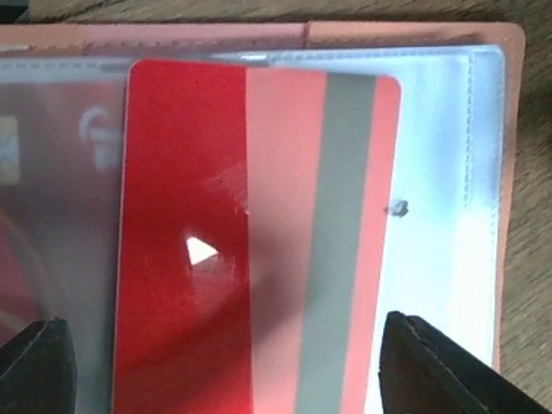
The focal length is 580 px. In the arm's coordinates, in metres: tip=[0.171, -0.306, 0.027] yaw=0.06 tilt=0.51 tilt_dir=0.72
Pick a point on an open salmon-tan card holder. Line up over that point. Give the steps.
Open salmon-tan card holder: at (395, 35)
Going straight down, the gripper lands at: (205, 327)
Error right in the picture: about 0.047 m
Error up in the picture: about 0.053 m
Picture right, in the arm's axes = (cos(yaw), sin(yaw)) = (cos(0.06), sin(0.06)) = (0.998, 0.060)
Picture up, in the arm's axes = (-sin(yaw), cos(yaw)) = (-0.060, 0.998)
Move = error right * picture right + error up * picture up = 0.047 * (0.998, 0.060) + 0.053 * (-0.060, 0.998) = (0.044, 0.056) m
Goal = tip + move = (0.171, -0.306) + (0.044, 0.056) = (0.215, -0.250) m
Distance to move = sqrt(0.044^2 + 0.056^2) = 0.071 m
Lined up before the move (within 0.02 m)? 0.071 >= 0.02, so no
